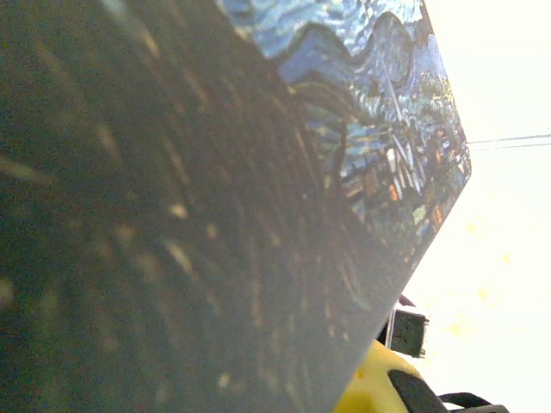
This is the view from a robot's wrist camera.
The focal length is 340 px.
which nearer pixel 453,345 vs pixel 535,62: pixel 535,62
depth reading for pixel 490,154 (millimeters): 774
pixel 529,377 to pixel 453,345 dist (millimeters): 133
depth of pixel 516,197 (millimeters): 734
